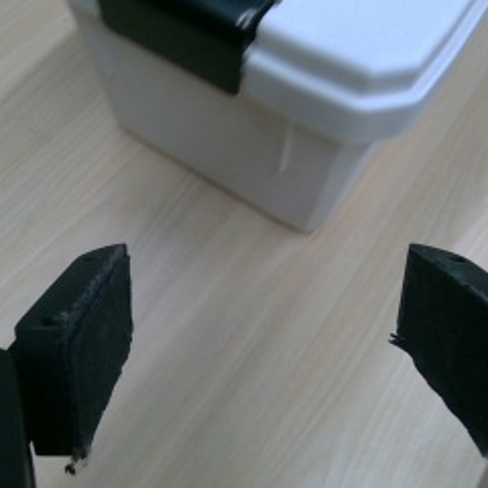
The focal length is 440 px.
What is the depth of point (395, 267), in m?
0.263
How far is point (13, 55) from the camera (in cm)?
32.5
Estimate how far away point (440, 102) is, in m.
0.308
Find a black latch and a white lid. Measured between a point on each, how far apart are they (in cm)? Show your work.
Black latch: at (196, 31), depth ≈ 14.9 cm
White lid: at (348, 57), depth ≈ 13.5 cm
Offset across the image ≈ 5.0 cm
Depth offset = 14.9 - 13.5 = 1.4 cm
Distance = √(offset across the image² + depth offset²) = √(5.0² + 1.4²) = 5.2 cm
